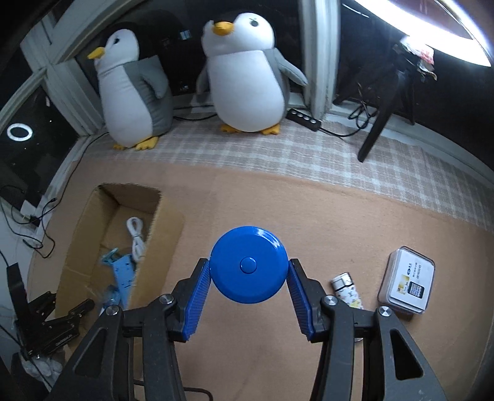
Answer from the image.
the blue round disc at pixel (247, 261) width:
5 centimeters
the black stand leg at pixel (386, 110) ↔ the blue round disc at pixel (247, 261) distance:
27 centimeters
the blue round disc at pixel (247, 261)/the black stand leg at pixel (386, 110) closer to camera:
The blue round disc
